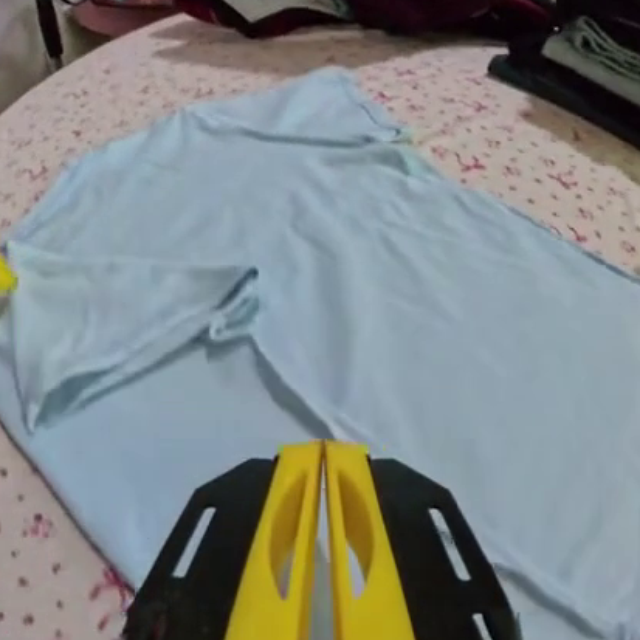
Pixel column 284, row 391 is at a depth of 21.1 centimeters.
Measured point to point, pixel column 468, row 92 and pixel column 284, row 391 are 40.6 centimeters apart.
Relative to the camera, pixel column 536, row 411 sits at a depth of 20.4 centimeters.
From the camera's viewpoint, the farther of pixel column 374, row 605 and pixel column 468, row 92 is pixel column 468, row 92.
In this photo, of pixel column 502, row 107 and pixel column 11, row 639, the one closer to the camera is pixel column 11, row 639.
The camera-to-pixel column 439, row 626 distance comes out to 5.8 centimeters.
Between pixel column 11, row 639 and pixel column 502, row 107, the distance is 57.7 centimeters.
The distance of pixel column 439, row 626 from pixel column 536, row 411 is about 17.3 centimeters.
